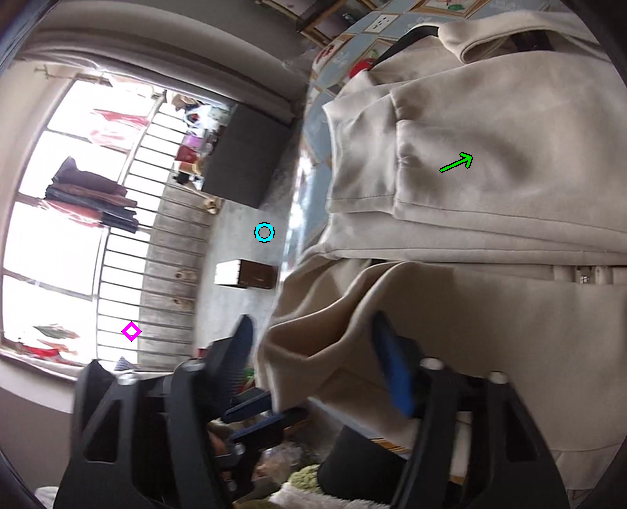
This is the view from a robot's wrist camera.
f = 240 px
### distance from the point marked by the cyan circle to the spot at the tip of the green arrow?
1.30 m

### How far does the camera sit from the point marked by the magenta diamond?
1.76 m

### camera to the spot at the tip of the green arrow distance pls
0.12 m

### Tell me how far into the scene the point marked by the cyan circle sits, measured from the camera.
1.36 m

